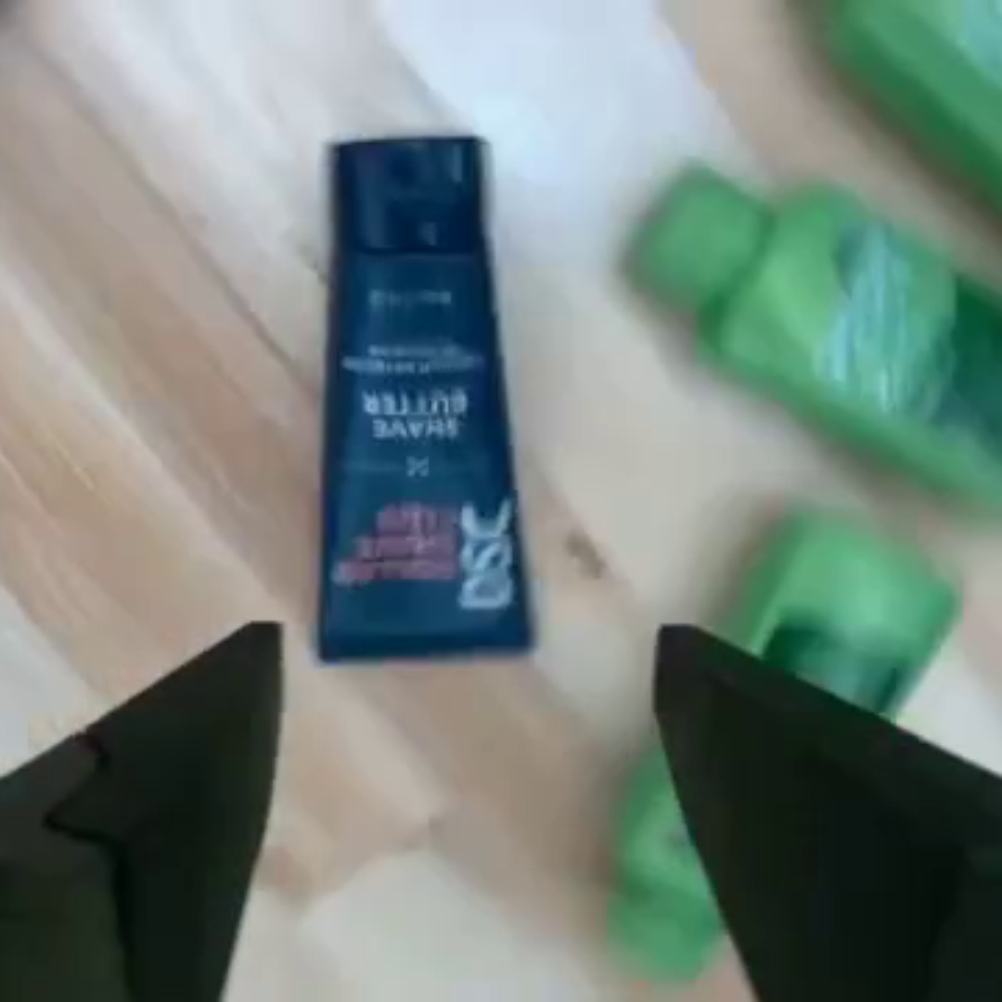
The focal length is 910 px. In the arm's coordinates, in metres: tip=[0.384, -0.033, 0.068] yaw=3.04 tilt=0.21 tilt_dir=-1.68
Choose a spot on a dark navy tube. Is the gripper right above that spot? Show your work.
Dark navy tube: pixel (427, 404)
Going straight down, the gripper lands at: (443, 555)
Gap right in the image ≈ -0.004 m
Gap up in the image ≈ 0.028 m
Image right, in the arm's axes = (cos(yaw), sin(yaw)) = (cos(3.04), sin(3.04)) = (-0.995, 0.101)
Image up, in the arm's axes = (-sin(yaw), cos(yaw)) = (-0.101, -0.995)
Move = gap right · image right + gap up · image up = -0.004 · (-0.995, 0.101) + 0.028 · (-0.101, -0.995) = (0.001, -0.028) m
Target = tip + move = (0.384, -0.033) + (0.001, -0.028) = (0.385, -0.061) m
Distance to move = √(0.001² + (-0.028)²) = 0.028 m
Lined up (within 0.02 m)? 0.028 ≥ 0.02, so no
